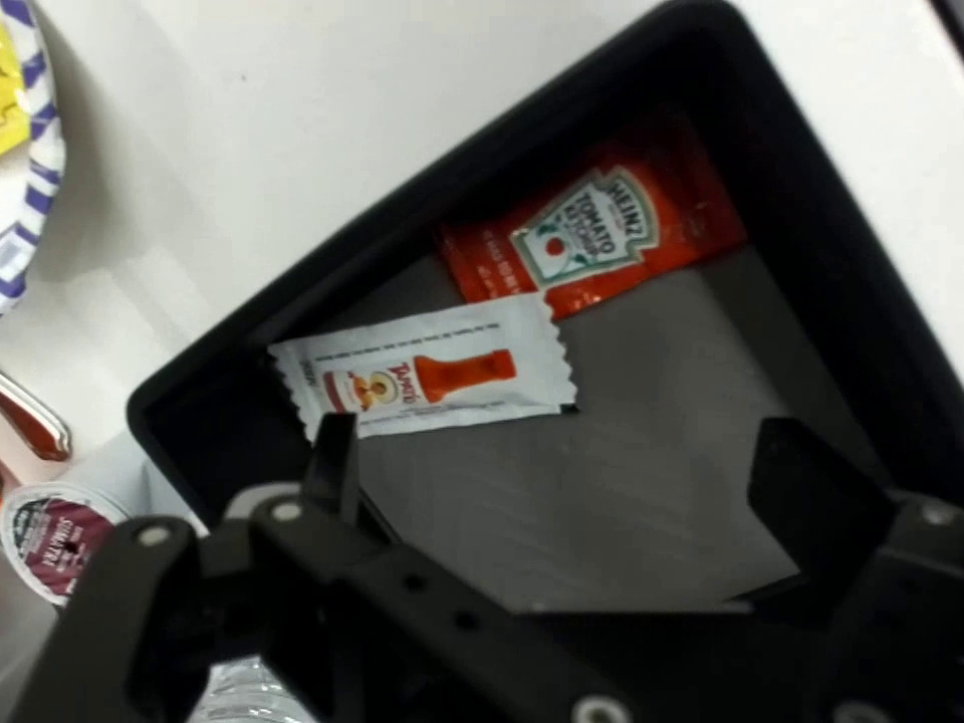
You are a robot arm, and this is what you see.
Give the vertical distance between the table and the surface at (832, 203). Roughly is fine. approximately 2 inches
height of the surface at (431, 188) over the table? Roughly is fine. approximately 2 inches
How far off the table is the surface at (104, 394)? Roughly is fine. approximately 0 inches
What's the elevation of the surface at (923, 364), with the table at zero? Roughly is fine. approximately 2 inches
